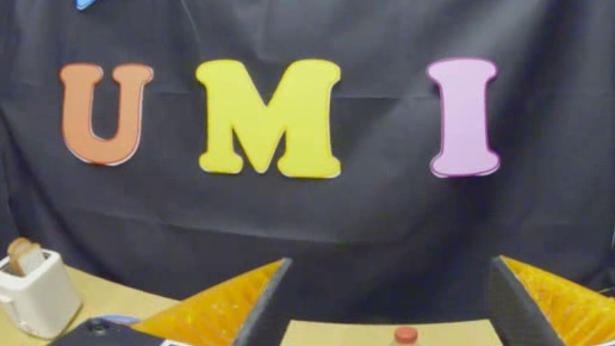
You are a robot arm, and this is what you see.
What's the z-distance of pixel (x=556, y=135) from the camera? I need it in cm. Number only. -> 73.5
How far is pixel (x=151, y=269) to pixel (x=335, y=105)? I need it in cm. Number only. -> 70.9
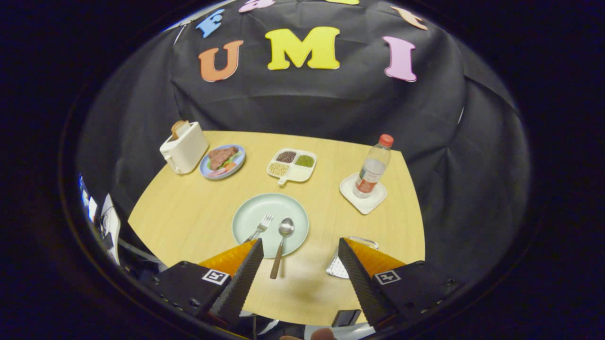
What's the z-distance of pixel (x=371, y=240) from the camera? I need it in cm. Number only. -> 33.1
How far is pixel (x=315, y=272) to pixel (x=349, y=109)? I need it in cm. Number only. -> 72.9
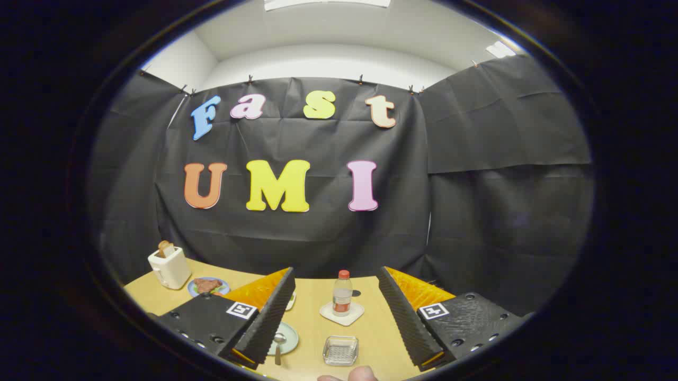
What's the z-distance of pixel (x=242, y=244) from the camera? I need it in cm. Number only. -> 75.3
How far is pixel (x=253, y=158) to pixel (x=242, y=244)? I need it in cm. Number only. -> 52.9
